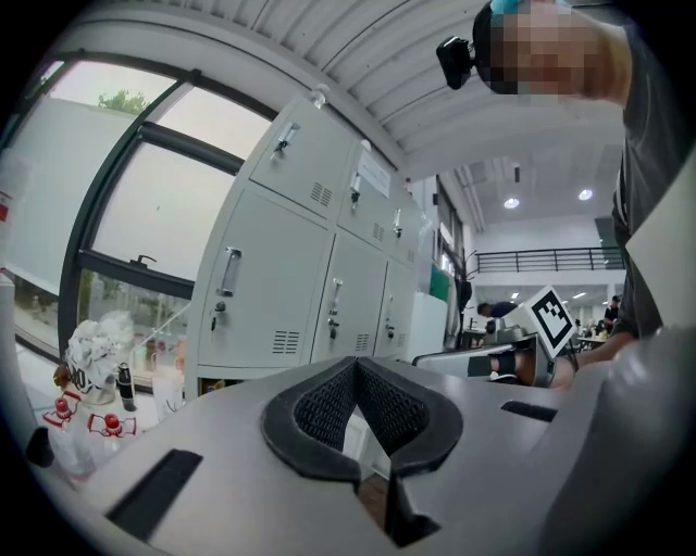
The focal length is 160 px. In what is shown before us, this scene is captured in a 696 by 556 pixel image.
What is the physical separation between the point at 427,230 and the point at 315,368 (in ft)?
4.33

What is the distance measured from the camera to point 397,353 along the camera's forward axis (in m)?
0.75

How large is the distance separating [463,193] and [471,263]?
7.774ft

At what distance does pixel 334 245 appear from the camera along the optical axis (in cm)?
51.5

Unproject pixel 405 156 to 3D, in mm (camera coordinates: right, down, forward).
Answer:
(604, -1387, 1592)

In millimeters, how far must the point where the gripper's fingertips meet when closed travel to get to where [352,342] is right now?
480

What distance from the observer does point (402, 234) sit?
0.81 meters

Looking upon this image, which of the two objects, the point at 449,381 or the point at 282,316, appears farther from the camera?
the point at 282,316

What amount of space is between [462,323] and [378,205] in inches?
63.10

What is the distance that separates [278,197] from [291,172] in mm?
96

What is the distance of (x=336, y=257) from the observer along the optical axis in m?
0.52

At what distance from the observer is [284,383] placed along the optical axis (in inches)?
2.89

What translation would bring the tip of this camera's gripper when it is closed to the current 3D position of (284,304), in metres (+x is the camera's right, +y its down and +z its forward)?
(-0.184, 0.017, 0.295)

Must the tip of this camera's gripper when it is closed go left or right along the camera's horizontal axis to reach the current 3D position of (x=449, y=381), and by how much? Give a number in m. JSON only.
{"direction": "right", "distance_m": 0.039}

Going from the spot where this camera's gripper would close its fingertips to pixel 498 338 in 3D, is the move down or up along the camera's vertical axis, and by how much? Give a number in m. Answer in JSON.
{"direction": "down", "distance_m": 0.022}

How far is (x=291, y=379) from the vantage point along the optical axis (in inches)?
3.07

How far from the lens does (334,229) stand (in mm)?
518

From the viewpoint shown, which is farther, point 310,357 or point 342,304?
point 342,304

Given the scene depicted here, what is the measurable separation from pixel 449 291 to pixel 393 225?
1158 millimetres

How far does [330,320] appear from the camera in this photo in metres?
0.48

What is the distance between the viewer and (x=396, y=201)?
2.564 feet

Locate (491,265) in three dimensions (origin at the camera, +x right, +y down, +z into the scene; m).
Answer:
(4.884, -0.425, 4.795)

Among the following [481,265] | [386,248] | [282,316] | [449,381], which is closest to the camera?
[449,381]

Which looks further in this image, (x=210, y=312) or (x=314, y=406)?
(x=210, y=312)

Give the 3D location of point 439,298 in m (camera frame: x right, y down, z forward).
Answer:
(0.858, 0.203, 1.499)

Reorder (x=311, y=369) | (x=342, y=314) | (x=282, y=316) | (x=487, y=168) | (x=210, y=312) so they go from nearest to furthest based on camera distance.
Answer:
(x=311, y=369) < (x=210, y=312) < (x=282, y=316) < (x=342, y=314) < (x=487, y=168)

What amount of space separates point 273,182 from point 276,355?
18.00 inches
